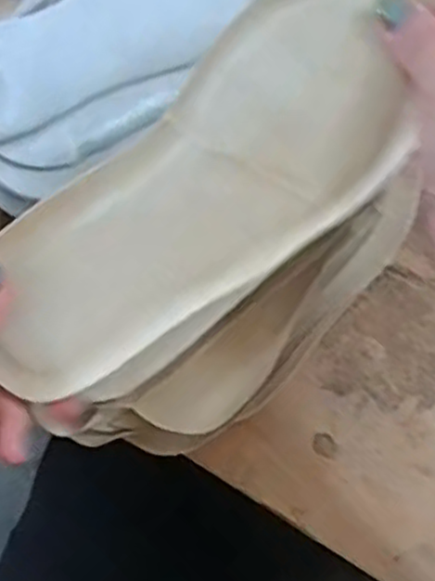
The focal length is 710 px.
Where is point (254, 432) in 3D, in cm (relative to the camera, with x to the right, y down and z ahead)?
(2.1, 7.9, 38.8)

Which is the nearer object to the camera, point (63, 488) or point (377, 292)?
point (377, 292)

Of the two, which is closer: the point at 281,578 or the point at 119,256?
the point at 119,256

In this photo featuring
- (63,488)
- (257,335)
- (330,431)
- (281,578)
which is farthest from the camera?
(281,578)

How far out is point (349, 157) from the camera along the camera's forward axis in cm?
31.0

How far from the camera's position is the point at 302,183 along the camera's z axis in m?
0.310

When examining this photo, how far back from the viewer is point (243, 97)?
318 mm

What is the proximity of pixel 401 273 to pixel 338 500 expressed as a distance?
0.144 metres

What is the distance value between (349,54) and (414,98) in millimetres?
36

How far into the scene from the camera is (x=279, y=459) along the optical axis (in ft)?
1.247

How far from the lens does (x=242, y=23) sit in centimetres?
32.2

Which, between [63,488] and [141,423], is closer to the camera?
[141,423]

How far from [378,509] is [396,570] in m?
0.032

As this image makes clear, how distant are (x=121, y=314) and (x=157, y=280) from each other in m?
0.021

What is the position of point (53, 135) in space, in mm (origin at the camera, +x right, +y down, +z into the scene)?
(-94, -88, 428)

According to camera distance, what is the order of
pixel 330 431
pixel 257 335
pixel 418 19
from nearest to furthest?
1. pixel 418 19
2. pixel 257 335
3. pixel 330 431

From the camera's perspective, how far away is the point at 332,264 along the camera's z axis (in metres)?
0.395

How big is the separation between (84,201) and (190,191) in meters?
0.045

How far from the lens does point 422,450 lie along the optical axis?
37.9 centimetres

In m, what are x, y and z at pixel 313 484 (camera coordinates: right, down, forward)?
(0.052, 0.106, 0.375)

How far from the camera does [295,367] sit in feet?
1.290

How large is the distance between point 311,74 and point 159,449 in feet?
0.644

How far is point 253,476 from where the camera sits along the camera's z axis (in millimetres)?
375
